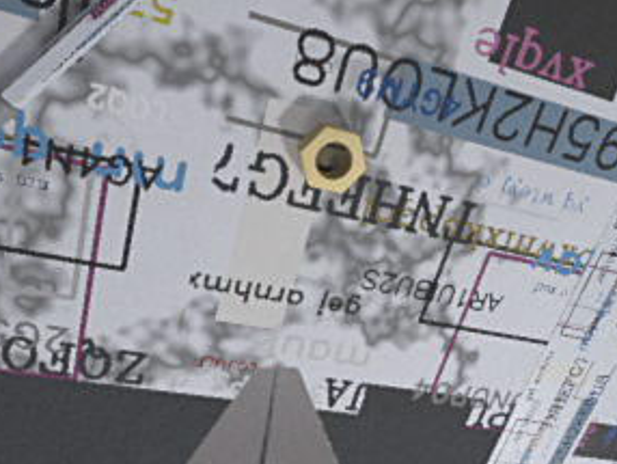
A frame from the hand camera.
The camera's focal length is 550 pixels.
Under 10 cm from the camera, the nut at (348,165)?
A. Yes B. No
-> B
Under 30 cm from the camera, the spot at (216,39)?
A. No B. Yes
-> B
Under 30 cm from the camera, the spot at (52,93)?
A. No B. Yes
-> B
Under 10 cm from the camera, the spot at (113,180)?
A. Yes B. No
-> B
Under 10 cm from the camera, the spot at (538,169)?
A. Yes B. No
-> B
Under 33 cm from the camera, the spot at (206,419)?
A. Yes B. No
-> A
